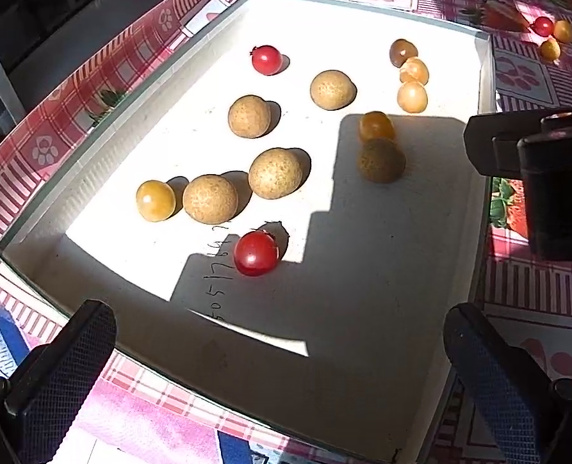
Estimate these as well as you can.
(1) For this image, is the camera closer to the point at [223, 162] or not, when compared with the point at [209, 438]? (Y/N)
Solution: N.
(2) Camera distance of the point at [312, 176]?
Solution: 21.3 cm.
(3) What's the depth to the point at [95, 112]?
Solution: 23.4 cm.
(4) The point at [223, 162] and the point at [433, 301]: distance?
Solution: 13.7 cm.
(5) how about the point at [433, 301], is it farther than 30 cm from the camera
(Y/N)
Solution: N.
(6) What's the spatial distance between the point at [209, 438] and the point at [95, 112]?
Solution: 21.0 cm.
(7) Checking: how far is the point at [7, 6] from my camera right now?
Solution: 120.6 cm.
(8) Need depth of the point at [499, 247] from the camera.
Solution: 18.4 cm.
